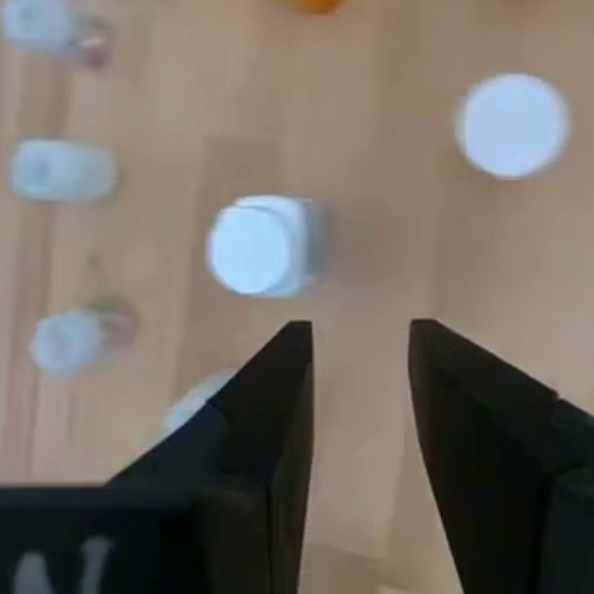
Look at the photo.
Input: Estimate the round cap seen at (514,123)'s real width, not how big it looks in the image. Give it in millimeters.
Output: About 47 millimeters.
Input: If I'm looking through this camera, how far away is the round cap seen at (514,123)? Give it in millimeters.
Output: I'd estimate 270 millimeters.
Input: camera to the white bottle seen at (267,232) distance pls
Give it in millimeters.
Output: That's 278 millimeters.
